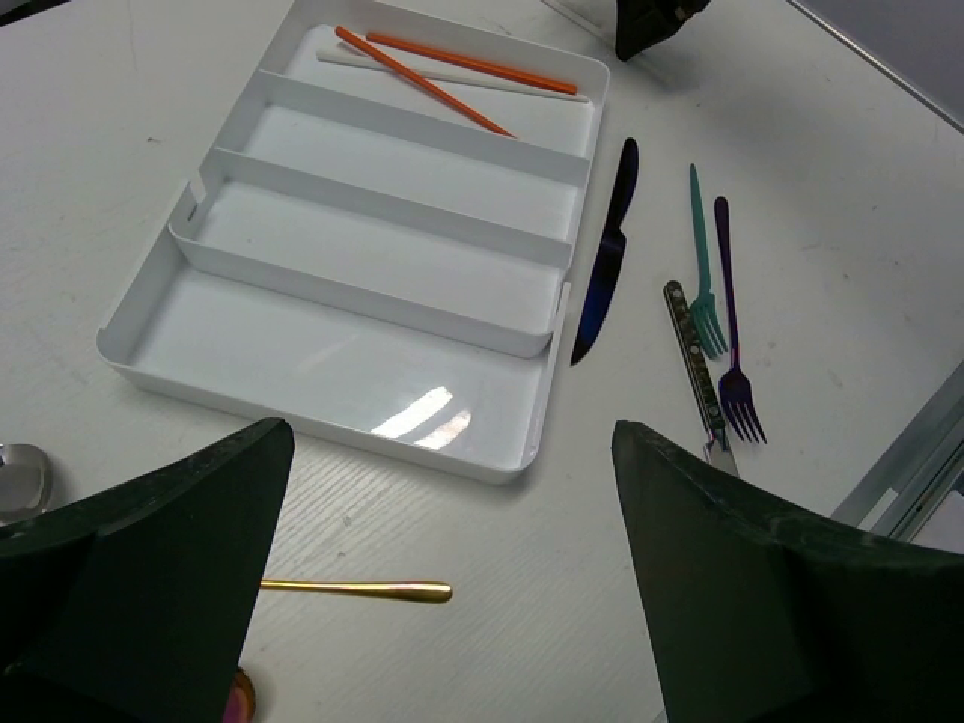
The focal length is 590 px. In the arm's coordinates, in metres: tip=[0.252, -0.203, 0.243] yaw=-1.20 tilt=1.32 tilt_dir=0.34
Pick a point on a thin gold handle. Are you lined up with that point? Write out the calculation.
Thin gold handle: at (362, 589)
Going straight down, the gripper lands at: (416, 554)
Gap right in the picture ≈ -0.030 m
Gap up in the picture ≈ -0.020 m
Picture right, in the arm's axes = (cos(yaw), sin(yaw)) = (cos(-1.20), sin(-1.20)) = (0.362, -0.932)
Picture up, in the arm's axes = (-sin(yaw), cos(yaw)) = (0.932, 0.362)
Move = gap right × picture right + gap up × picture up = -0.030 × (0.362, -0.932) + (-0.020) × (0.932, 0.362) = (-0.029, 0.021) m
Goal = tip + move = (0.252, -0.203) + (-0.029, 0.021) = (0.223, -0.182) m
Length of the move = √((-0.029)² + 0.021²) = 0.036 m
Lined up (within 0.02 m)? 0.036 ≥ 0.02, so no
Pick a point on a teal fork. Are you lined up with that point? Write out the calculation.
Teal fork: at (701, 264)
Going straight down, the gripper lands at: (416, 554)
Gap right in the picture ≈ 0.211 m
Gap up in the picture ≈ 0.219 m
Picture right, in the arm's axes = (cos(yaw), sin(yaw)) = (cos(-1.20), sin(-1.20)) = (0.362, -0.932)
Picture up, in the arm's axes = (-sin(yaw), cos(yaw)) = (0.932, 0.362)
Move = gap right × picture right + gap up × picture up = 0.211 × (0.362, -0.932) + 0.219 × (0.932, 0.362) = (0.280, -0.117) m
Goal = tip + move = (0.252, -0.203) + (0.280, -0.117) = (0.532, -0.320) m
Length of the move = √(0.280² + (-0.117)²) = 0.303 m
Lined up (within 0.02 m)? 0.303 ≥ 0.02, so no
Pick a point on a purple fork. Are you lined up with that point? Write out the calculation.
Purple fork: at (731, 332)
Going straight down, the gripper lands at: (416, 554)
Gap right in the picture ≈ 0.226 m
Gap up in the picture ≈ 0.162 m
Picture right, in the arm's axes = (cos(yaw), sin(yaw)) = (cos(-1.20), sin(-1.20)) = (0.362, -0.932)
Picture up, in the arm's axes = (-sin(yaw), cos(yaw)) = (0.932, 0.362)
Move = gap right × picture right + gap up × picture up = 0.226 × (0.362, -0.932) + 0.162 × (0.932, 0.362) = (0.233, -0.152) m
Goal = tip + move = (0.252, -0.203) + (0.233, -0.152) = (0.485, -0.355) m
Length of the move = √(0.233² + (-0.152)²) = 0.278 m
Lined up (within 0.02 m)? 0.278 ≥ 0.02, so no
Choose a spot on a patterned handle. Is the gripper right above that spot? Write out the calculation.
Patterned handle: at (690, 347)
Going straight down, the gripper lands at: (416, 554)
Gap right in the picture ≈ 0.191 m
Gap up in the picture ≈ 0.147 m
Picture right, in the arm's axes = (cos(yaw), sin(yaw)) = (cos(-1.20), sin(-1.20)) = (0.362, -0.932)
Picture up, in the arm's axes = (-sin(yaw), cos(yaw)) = (0.932, 0.362)
Move = gap right × picture right + gap up × picture up = 0.191 × (0.362, -0.932) + 0.147 × (0.932, 0.362) = (0.206, -0.125) m
Goal = tip + move = (0.252, -0.203) + (0.206, -0.125) = (0.458, -0.328) m
Length of the move = √(0.206² + (-0.125)²) = 0.241 m
Lined up (within 0.02 m)? 0.241 ≥ 0.02, so no
